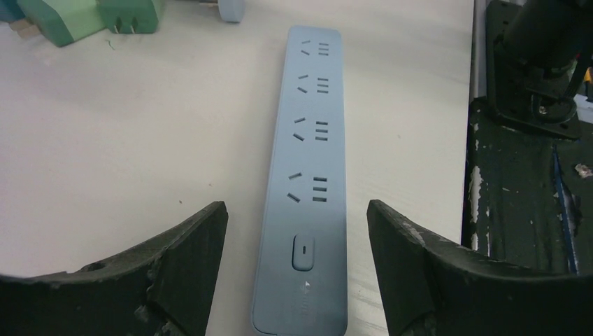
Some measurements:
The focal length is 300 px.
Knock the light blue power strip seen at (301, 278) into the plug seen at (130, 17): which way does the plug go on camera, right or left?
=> left
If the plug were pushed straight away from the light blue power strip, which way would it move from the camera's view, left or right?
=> left
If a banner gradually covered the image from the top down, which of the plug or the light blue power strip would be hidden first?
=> the plug
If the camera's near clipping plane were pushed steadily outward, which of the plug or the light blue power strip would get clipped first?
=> the light blue power strip
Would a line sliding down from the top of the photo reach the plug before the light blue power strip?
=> yes
